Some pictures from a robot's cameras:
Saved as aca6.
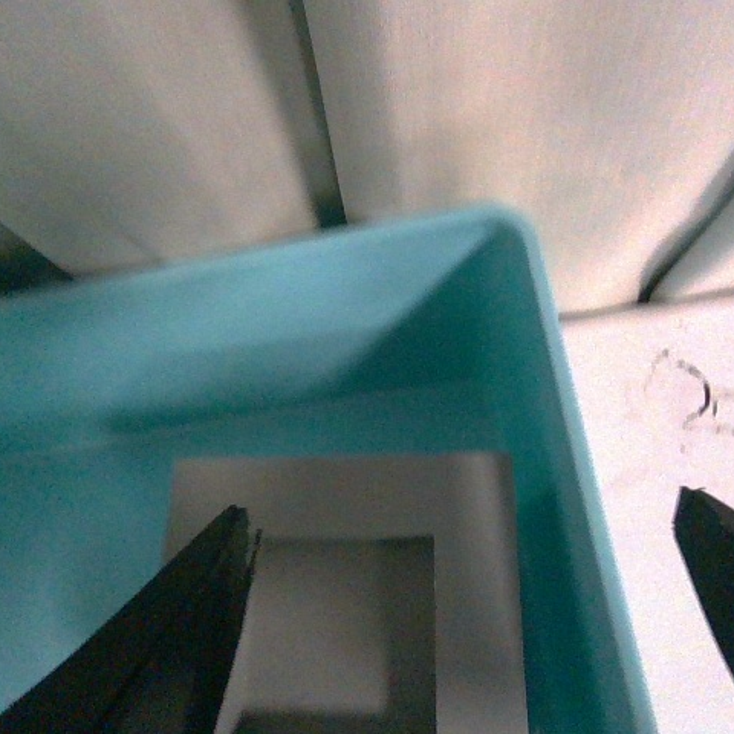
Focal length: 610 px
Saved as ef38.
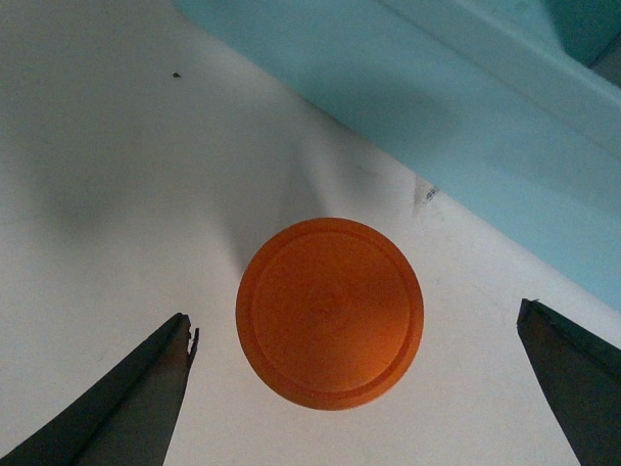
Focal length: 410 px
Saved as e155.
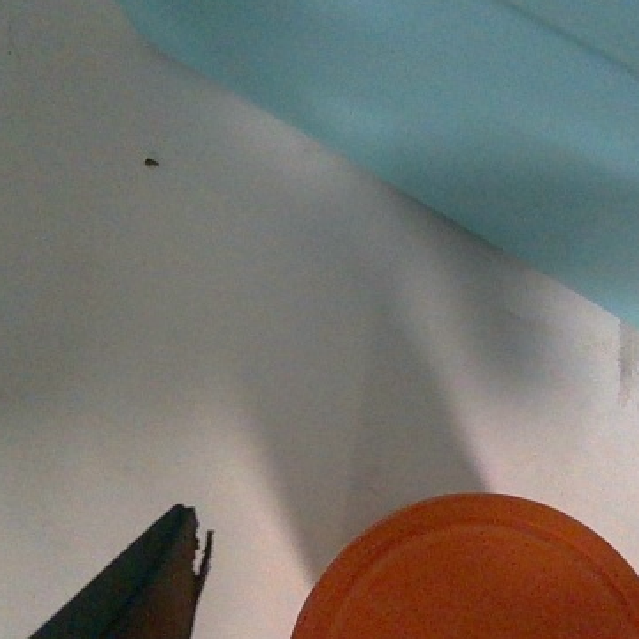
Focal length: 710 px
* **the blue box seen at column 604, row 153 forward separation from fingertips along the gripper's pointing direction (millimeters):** 38
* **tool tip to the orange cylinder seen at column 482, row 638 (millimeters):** 21
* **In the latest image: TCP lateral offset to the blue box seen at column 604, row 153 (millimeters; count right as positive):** +29
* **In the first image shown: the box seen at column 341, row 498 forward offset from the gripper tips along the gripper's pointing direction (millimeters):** 47
